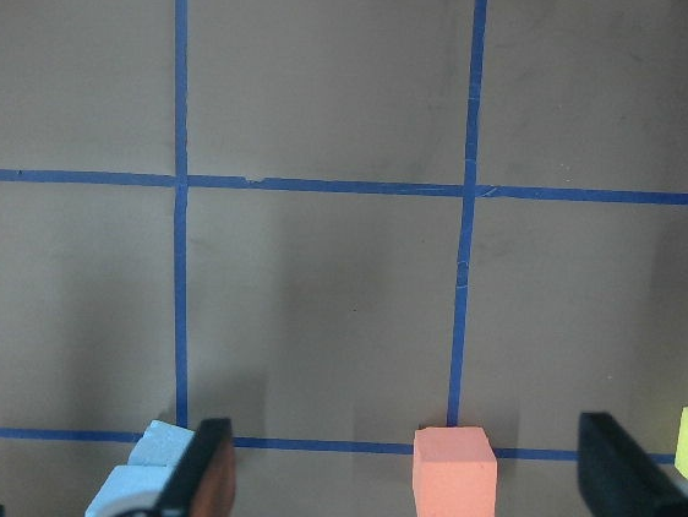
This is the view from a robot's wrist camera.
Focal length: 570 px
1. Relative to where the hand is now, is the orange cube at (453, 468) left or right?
right
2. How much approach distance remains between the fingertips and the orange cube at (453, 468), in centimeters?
~28.9 centimeters
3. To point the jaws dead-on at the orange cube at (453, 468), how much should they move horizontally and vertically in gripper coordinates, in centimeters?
right by 6.4 centimeters, down by 17.6 centimeters
